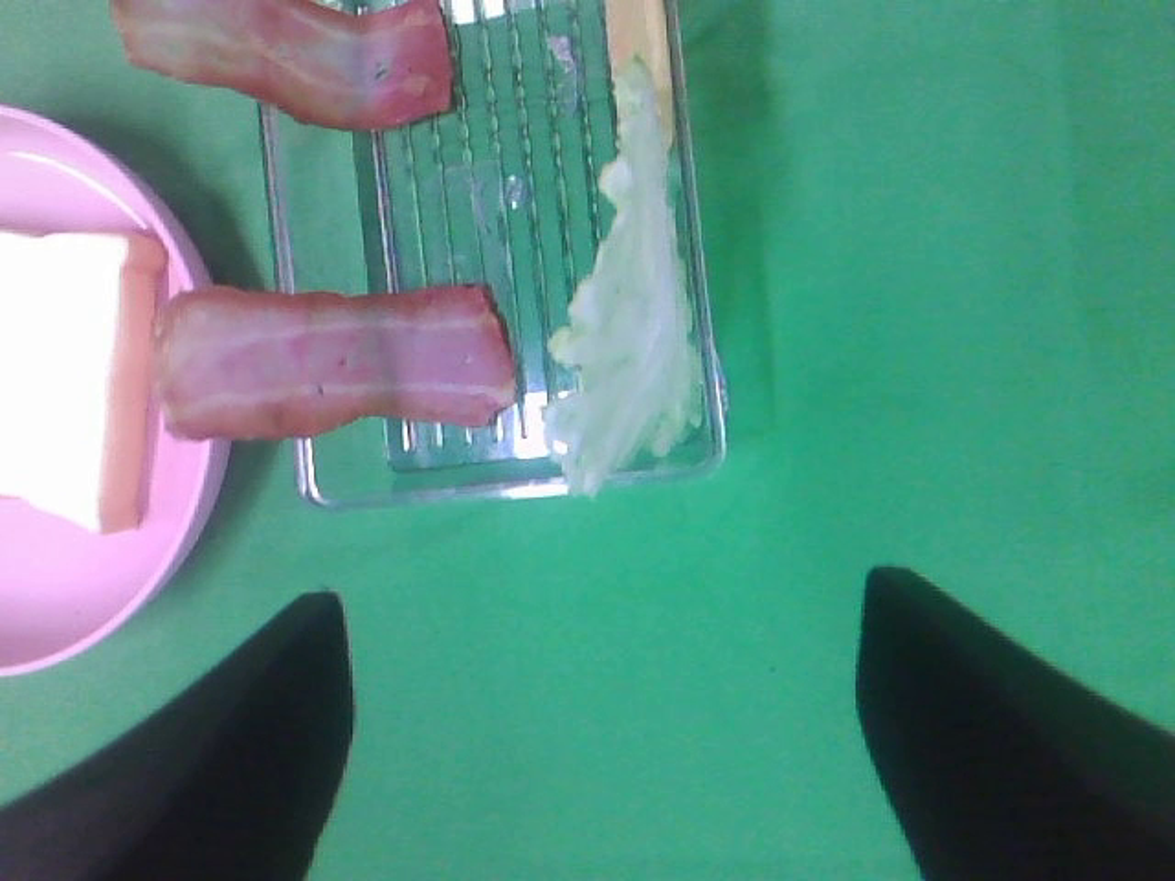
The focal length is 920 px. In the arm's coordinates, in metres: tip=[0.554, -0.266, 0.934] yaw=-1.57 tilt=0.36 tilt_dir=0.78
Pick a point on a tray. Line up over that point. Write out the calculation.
Tray: pixel (474, 193)
Where the gripper would land: (718, 439)
Error right in the picture ≈ -0.089 m
Error up in the picture ≈ 0.083 m
Picture right, in the arm's axes = (cos(yaw), sin(yaw)) = (cos(-1.57), sin(-1.57)) = (0.001, -1.000)
Picture up, in the arm's axes = (-sin(yaw), cos(yaw)) = (1.000, 0.001)
Move = error right × picture right + error up × picture up = -0.089 × (0.001, -1.000) + 0.083 × (1.000, 0.001) = (0.083, 0.089) m
Goal = tip + move = (0.554, -0.266) + (0.083, 0.089) = (0.637, -0.177) m
Length of the move = √(0.083² + 0.089²) = 0.122 m
Lined up before moving (within 0.02 m)? 0.122 ≥ 0.02, so no
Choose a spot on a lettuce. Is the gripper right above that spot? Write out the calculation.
Lettuce: pixel (626, 340)
Where the gripper would land: (718, 439)
Error right in the picture ≈ -0.015 m
Error up in the picture ≈ 0.036 m
Picture right, in the arm's axes = (cos(yaw), sin(yaw)) = (cos(-1.57), sin(-1.57)) = (0.001, -1.000)
Picture up, in the arm's axes = (-sin(yaw), cos(yaw)) = (1.000, 0.001)
Move = error right × picture right + error up × picture up = -0.015 × (0.001, -1.000) + 0.036 × (1.000, 0.001) = (0.036, 0.015) m
Goal = tip + move = (0.554, -0.266) + (0.036, 0.015) = (0.590, -0.251) m
Length of the move = √(0.036² + 0.015²) = 0.039 m
Lined up (within 0.02 m)? 0.039 ≥ 0.02, so no
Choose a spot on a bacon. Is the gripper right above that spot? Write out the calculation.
Bacon: pixel (336, 68)
Where the gripper would land: (718, 439)
Error right in the picture ≈ -0.133 m
Error up in the picture ≈ 0.124 m
Picture right, in the arm's axes = (cos(yaw), sin(yaw)) = (cos(-1.57), sin(-1.57)) = (0.001, -1.000)
Picture up, in the arm's axes = (-sin(yaw), cos(yaw)) = (1.000, 0.001)
Move = error right × picture right + error up × picture up = -0.133 × (0.001, -1.000) + 0.124 × (1.000, 0.001) = (0.124, 0.133) m
Goal = tip + move = (0.554, -0.266) + (0.124, 0.133) = (0.678, -0.133) m
Length of the move = √(0.124² + 0.133²) = 0.182 m
Lined up (within 0.02 m)? 0.182 ≥ 0.02, so no
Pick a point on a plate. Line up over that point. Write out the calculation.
Plate: pixel (70, 582)
Where the gripper would land: (718, 439)
Error right in the picture ≈ -0.247 m
Error up in the picture ≈ -0.065 m
Picture right, in the arm's axes = (cos(yaw), sin(yaw)) = (cos(-1.57), sin(-1.57)) = (0.001, -1.000)
Picture up, in the arm's axes = (-sin(yaw), cos(yaw)) = (1.000, 0.001)
Move = error right × picture right + error up × picture up = -0.247 × (0.001, -1.000) + (-0.065) × (1.000, 0.001) = (-0.065, 0.247) m
Goal = tip + move = (0.554, -0.266) + (-0.065, 0.247) = (0.489, -0.019) m
Length of the move = √((-0.065)² + 0.247²) = 0.255 m
Lined up before moving (within 0.02 m)? 0.255 ≥ 0.02, so no
